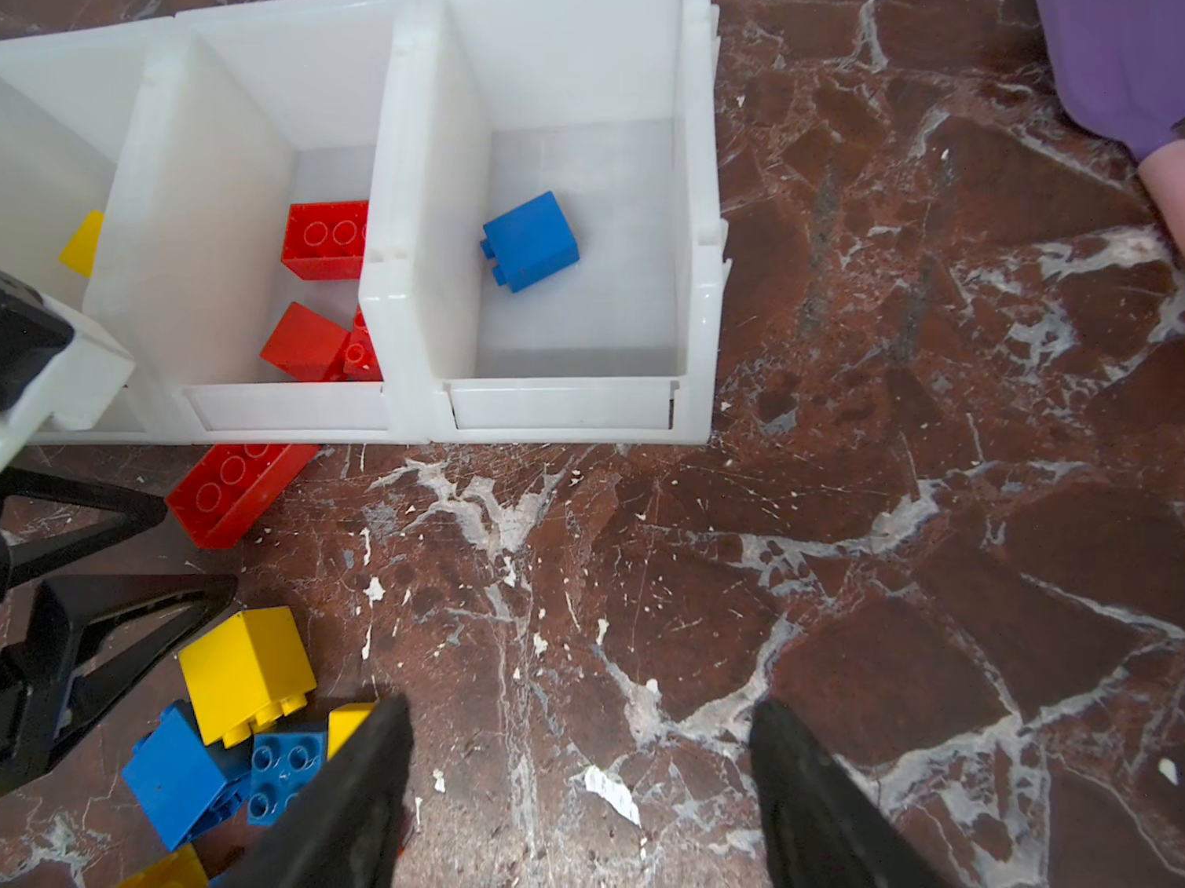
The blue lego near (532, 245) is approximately 0.04 m in width.
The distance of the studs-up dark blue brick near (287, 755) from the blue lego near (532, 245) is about 0.23 m.
